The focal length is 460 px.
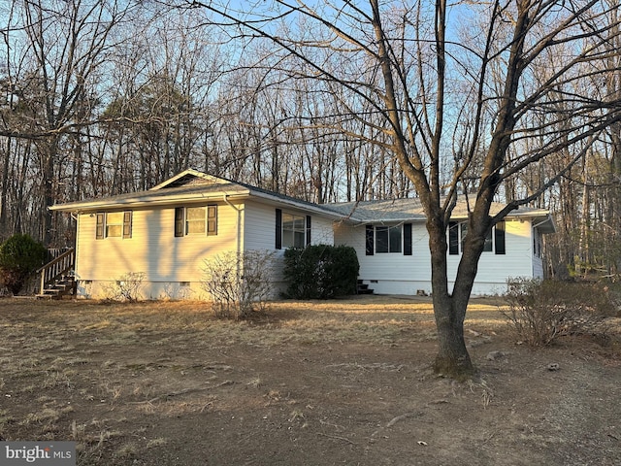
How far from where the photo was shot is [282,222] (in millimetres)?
14141

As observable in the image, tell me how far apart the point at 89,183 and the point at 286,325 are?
19213mm

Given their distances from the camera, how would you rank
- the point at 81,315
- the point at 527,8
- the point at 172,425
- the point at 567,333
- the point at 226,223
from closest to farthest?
the point at 172,425 → the point at 527,8 → the point at 567,333 → the point at 81,315 → the point at 226,223

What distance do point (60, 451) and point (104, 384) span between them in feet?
5.68

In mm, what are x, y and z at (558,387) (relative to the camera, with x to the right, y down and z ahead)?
(2648, 1653, 4910)

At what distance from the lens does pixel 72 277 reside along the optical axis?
15781 mm

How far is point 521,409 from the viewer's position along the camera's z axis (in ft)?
13.8

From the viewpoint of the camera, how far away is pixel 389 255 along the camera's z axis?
1692cm

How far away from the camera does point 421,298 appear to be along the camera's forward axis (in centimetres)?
1506

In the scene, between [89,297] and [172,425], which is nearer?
[172,425]

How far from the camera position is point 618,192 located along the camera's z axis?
1034cm

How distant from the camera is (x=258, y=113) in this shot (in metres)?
8.19

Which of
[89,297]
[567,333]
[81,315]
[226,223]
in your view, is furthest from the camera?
[89,297]

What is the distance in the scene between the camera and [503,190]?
20.7 m

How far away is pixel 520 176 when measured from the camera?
6664 mm

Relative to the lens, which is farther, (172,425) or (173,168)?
(173,168)

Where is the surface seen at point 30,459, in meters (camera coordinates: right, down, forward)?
(-1.82, 1.48, 3.00)

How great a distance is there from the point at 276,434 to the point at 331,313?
7.25 meters

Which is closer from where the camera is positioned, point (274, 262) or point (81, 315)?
point (81, 315)

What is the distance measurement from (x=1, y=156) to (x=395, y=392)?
26909 mm

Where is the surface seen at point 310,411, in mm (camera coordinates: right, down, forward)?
(-4, 1554, 4012)

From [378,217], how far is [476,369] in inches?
477

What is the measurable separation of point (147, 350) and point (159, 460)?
3912 mm
